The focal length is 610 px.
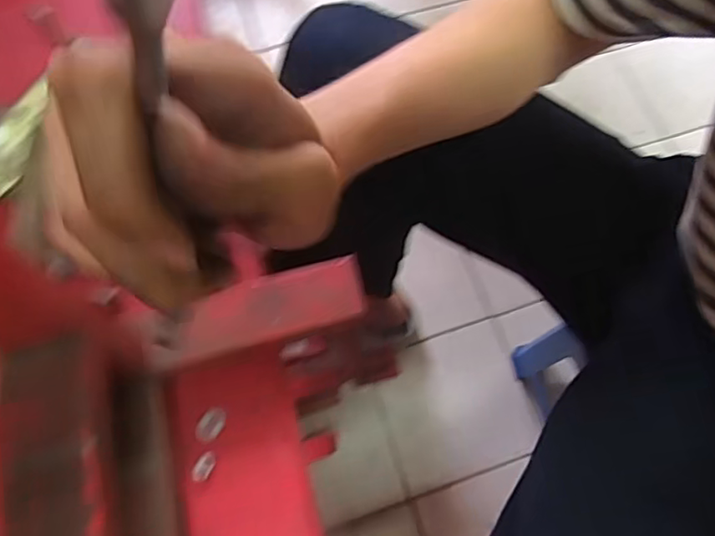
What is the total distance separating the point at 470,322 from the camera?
902mm

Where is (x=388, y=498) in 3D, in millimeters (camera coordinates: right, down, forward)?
(42, 302, 797)

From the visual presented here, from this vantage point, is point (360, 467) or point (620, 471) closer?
point (620, 471)

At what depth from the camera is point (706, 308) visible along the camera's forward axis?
40.7 centimetres

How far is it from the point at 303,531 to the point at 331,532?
0.489m

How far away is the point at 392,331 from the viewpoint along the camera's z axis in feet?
2.827

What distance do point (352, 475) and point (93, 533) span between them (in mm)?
577

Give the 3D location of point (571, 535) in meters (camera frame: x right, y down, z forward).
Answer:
(0.138, 0.172, 0.378)

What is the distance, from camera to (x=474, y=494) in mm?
828

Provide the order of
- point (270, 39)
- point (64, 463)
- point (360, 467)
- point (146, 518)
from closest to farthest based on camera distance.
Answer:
1. point (64, 463)
2. point (146, 518)
3. point (360, 467)
4. point (270, 39)

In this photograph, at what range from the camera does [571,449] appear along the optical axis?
420mm

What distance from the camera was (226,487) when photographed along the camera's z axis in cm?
36.1

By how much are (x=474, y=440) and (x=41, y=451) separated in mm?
654

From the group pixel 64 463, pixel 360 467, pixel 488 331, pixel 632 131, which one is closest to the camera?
pixel 64 463

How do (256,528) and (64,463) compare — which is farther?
(256,528)

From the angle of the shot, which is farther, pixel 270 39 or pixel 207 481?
pixel 270 39

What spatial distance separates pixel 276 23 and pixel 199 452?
39.68 inches

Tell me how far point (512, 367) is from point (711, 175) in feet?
1.843

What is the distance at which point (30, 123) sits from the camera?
45.1 cm

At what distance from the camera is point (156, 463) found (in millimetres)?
348

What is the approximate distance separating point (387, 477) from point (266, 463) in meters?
0.467

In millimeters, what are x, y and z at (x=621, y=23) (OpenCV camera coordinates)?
(146, -135, 326)

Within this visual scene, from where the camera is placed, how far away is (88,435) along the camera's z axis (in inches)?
10.57
